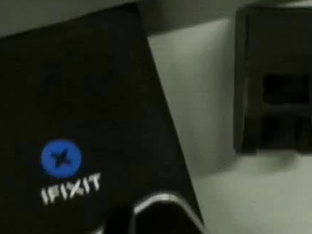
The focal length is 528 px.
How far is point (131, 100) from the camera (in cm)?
28.2
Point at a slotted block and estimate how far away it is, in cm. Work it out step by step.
Location: (287, 62)
Edge pixels: (284, 151), (287, 7)
Apparent span = sqrt((287 - 284)^2 + (151 - 7)^2) = 144 px
True span: about 7.7 cm
Depth = focal length * true span / apparent span = 528 * 7.7 / 144 = 28.2 cm
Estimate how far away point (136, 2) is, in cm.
29.0
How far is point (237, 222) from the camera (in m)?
0.332
